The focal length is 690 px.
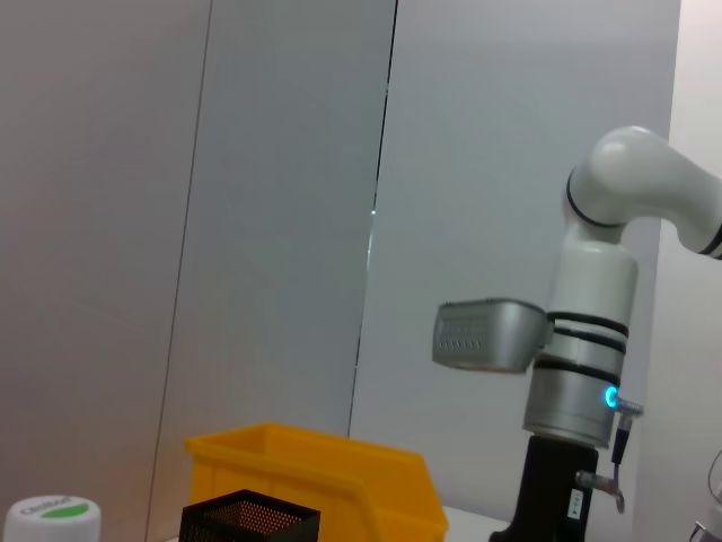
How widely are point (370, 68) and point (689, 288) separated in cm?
158.2

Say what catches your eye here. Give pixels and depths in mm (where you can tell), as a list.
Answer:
- bottle cap (52, 517): 238 mm
- bin (316, 463)

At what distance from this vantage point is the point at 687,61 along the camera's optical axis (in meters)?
2.094

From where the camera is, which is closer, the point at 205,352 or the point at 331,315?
the point at 205,352

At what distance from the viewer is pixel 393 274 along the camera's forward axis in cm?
102.4

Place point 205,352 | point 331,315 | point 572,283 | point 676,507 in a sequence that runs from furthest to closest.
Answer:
1. point 676,507
2. point 331,315
3. point 205,352
4. point 572,283

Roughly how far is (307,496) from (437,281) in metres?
0.482

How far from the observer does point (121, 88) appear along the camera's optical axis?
60.0 centimetres

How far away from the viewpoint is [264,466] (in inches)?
23.39

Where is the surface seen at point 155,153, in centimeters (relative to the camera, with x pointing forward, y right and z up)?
(64.1, -18.4, 11.2)

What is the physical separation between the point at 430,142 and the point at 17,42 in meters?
0.621

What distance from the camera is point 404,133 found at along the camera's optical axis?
1.032 m

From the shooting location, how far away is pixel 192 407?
71.8 centimetres

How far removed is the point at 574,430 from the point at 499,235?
0.500 meters

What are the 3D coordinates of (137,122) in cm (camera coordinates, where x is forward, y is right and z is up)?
(61.8, -19.3, 13.5)

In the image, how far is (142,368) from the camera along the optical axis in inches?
25.65

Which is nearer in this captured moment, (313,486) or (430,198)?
(313,486)

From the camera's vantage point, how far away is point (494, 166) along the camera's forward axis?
38.49 inches
